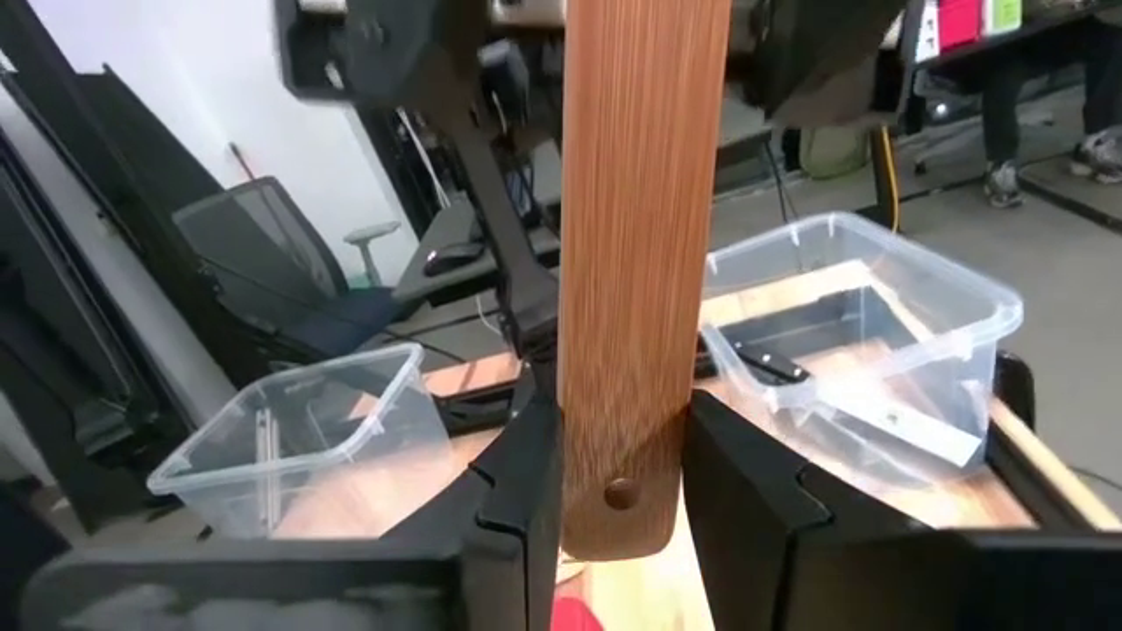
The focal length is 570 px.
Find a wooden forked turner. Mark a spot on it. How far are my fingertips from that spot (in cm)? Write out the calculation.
Where the fingertips would meet: pixel (626, 411), depth: about 10.9 cm
Wooden forked turner: pixel (644, 44), depth: about 7.5 cm
Ahead = object depth - fingertip depth = 7.5 - 10.9 = -3.4 cm
Right of the fingertips: about -0.1 cm
Down from the fingertips: about -5.4 cm
Total distance = sqrt(ahead^2 + right^2 + down^2) = sqrt((-3.4)^2 + (-0.1)^2 + (-5.4)^2) = 6.4 cm
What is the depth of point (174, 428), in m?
0.828
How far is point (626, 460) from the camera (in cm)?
10.0
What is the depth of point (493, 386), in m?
0.760
